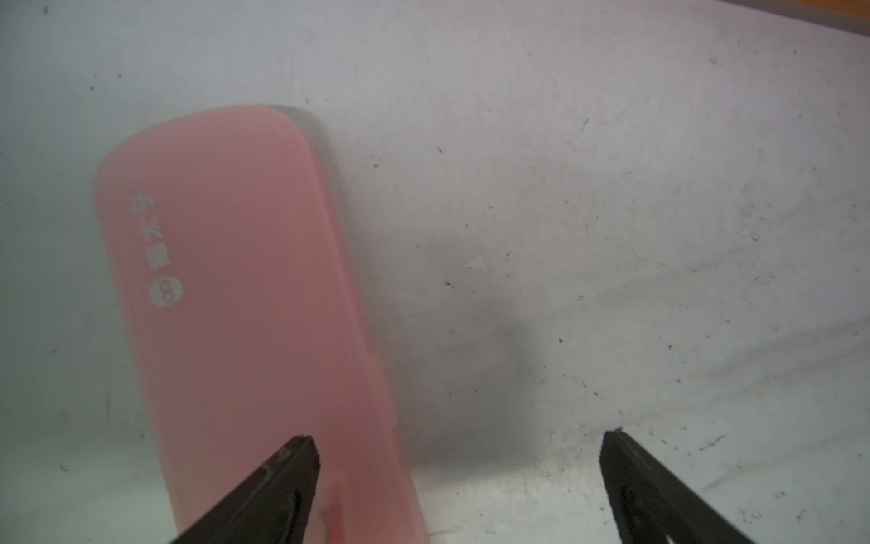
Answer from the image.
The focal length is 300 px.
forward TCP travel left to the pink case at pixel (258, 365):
0.024 metres
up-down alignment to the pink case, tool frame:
0.009 metres up
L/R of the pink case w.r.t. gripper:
left
